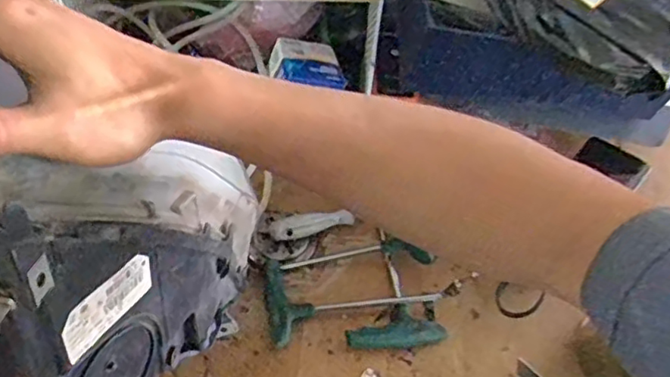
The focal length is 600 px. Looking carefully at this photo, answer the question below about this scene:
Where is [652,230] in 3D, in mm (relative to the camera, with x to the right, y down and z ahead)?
(153, 22, 339)

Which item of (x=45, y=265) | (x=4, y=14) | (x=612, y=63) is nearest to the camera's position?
(x=4, y=14)

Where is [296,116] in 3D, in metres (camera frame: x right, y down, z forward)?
(-0.022, -0.037, 0.314)

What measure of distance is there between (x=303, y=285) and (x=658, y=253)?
18.17 inches

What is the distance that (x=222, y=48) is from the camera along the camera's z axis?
865mm

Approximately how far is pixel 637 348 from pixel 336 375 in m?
0.402

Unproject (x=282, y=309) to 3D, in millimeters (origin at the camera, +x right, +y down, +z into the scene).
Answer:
(-65, 145, 716)

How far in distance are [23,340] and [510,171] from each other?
0.918 feet

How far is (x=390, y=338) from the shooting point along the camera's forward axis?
69.6cm

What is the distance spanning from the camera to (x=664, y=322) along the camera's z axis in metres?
0.312

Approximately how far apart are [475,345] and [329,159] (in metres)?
0.458

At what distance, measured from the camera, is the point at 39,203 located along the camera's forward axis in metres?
0.270

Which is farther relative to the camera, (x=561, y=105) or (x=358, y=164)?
(x=561, y=105)

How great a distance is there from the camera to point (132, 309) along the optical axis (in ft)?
1.280

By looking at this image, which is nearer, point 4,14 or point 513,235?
point 4,14

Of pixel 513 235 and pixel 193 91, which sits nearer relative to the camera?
pixel 193 91

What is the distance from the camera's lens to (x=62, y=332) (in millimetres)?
327

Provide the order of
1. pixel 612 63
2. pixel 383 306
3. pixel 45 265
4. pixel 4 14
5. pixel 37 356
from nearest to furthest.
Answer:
1. pixel 4 14
2. pixel 45 265
3. pixel 37 356
4. pixel 612 63
5. pixel 383 306

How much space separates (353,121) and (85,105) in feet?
0.459

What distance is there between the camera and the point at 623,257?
0.338m

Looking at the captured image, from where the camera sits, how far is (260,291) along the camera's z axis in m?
0.728

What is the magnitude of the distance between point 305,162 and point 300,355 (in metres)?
0.407

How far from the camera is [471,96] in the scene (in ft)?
2.566
